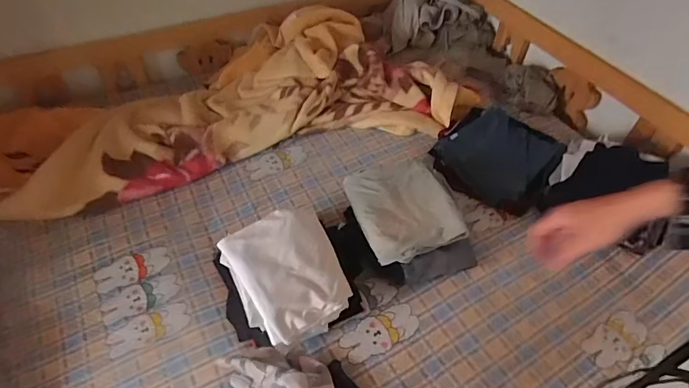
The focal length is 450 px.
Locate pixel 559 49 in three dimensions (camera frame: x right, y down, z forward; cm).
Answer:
(75.3, -50.5, 158.9)

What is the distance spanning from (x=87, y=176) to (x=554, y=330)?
1.273 m

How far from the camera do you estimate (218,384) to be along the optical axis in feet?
3.145

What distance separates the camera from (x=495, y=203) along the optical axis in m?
1.315

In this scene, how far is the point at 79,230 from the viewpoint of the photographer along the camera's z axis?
1.209m

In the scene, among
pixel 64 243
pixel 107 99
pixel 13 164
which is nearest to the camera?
pixel 64 243

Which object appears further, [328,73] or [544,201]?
[328,73]

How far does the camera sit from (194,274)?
1.146m

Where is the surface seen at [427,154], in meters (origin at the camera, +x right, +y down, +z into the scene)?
(0.258, -0.123, 1.413)

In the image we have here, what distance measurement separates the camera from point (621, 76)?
1.490 m

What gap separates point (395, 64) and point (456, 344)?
0.957 meters

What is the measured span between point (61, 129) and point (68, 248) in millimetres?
448

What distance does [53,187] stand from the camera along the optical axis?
1231mm

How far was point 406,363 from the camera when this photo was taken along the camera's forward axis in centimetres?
100.6

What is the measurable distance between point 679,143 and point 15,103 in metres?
2.030

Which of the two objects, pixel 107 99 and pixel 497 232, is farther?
pixel 107 99

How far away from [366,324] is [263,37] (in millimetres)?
1099

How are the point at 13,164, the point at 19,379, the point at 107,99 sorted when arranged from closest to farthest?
1. the point at 19,379
2. the point at 13,164
3. the point at 107,99

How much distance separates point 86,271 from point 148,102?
59.5cm

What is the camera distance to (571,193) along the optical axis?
1.276 m

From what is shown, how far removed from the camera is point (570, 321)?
1.083 metres

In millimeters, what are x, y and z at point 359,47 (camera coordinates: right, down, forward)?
(49, -493, 1531)

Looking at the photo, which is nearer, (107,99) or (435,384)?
(435,384)
